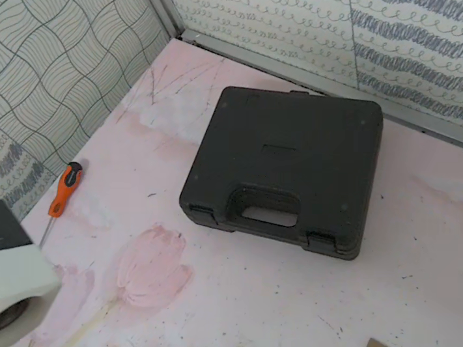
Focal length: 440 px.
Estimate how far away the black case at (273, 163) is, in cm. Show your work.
True size ≈ 23.2 cm
Edge pixels: (198, 149), (373, 183)
Apparent size = √((373 - 198)² + (183 - 149)²) = 178 px
Depth = focal length · true size / apparent size = 440 · 23.2 / 178 = 57.3 cm
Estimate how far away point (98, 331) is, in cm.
56.4
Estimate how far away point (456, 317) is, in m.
0.474
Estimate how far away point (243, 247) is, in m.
0.575
